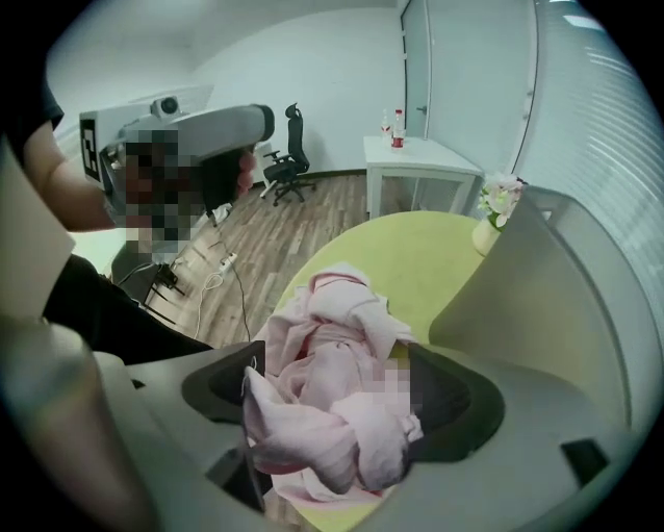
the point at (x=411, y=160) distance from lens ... 0.618 metres.
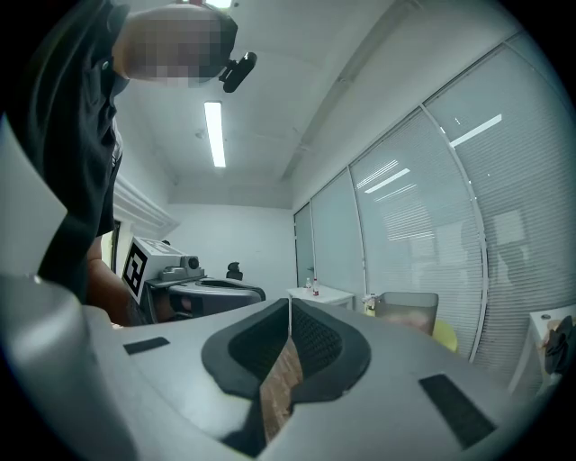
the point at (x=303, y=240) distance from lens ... 2.888 metres.
